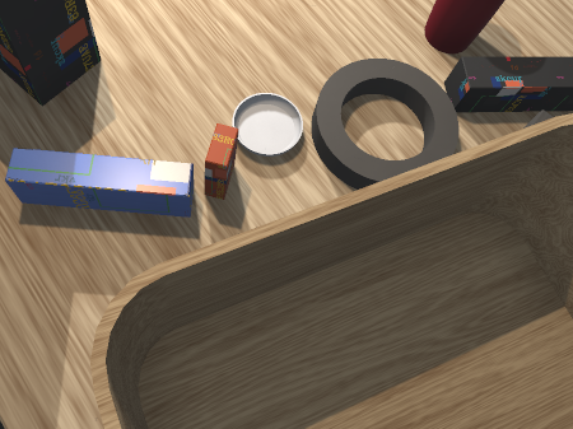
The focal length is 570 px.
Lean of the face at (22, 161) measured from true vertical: 90°
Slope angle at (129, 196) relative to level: 88°
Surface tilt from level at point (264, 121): 0°
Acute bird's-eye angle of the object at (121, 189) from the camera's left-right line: 2°
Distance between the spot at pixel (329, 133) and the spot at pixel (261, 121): 6 cm
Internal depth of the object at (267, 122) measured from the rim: 1 cm
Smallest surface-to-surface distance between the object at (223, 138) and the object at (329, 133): 7 cm
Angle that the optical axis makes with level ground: 67°
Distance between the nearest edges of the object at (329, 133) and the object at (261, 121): 1 cm
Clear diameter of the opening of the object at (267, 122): 5 cm
